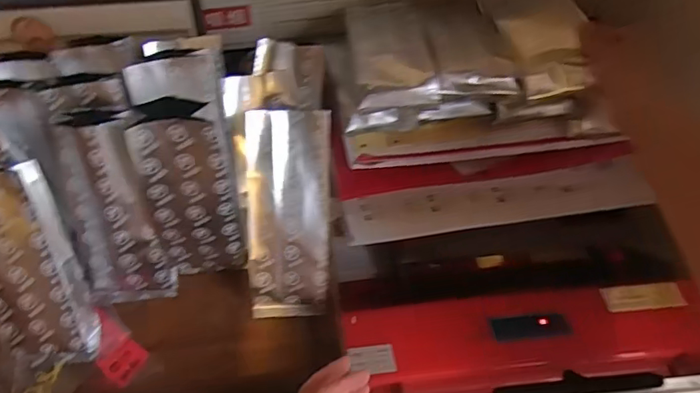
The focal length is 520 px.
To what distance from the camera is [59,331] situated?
1.534ft

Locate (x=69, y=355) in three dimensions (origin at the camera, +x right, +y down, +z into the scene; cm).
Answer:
(-28.6, 16.2, 49.7)

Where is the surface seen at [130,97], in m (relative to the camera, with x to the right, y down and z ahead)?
(-0.207, -0.094, 0.472)

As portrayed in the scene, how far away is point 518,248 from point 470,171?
175 millimetres

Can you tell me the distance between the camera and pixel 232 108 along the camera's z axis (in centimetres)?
52.0

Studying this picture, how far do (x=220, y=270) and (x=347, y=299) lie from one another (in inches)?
7.61

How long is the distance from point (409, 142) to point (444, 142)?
0.128 ft

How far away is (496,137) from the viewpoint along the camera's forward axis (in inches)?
23.56

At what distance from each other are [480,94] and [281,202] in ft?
0.735

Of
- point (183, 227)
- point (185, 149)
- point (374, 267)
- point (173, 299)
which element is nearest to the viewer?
point (185, 149)

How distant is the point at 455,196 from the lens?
596 millimetres

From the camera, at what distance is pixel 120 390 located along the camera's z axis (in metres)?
0.484

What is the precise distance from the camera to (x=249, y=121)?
49.3cm

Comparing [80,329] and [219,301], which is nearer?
[80,329]

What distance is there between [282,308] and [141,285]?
149 mm

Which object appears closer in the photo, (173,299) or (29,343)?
(29,343)

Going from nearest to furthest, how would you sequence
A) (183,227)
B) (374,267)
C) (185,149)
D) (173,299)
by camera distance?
(185,149) < (183,227) < (173,299) < (374,267)

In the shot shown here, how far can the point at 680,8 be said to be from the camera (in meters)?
0.837

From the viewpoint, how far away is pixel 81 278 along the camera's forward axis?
495 mm

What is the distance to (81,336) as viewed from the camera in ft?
1.568

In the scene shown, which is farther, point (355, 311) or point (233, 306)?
point (355, 311)

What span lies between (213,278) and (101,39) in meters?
0.275

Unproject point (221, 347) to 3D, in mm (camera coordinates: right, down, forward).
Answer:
(-132, 156, 518)
